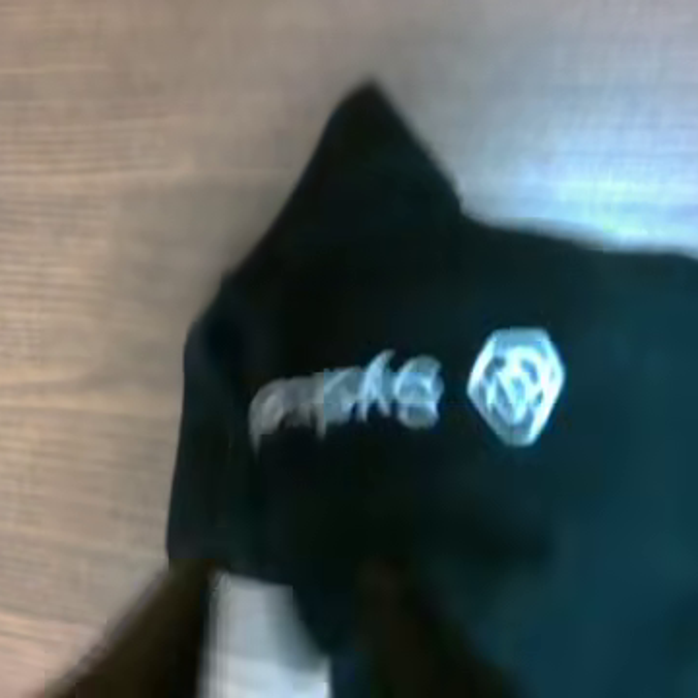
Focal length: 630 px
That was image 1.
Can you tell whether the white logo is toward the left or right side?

right

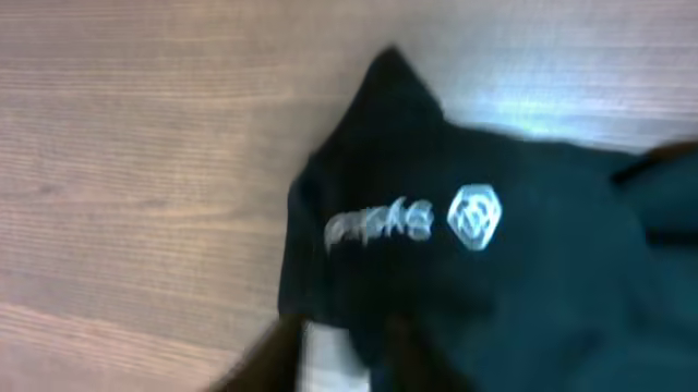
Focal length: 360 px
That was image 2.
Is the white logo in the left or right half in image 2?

right

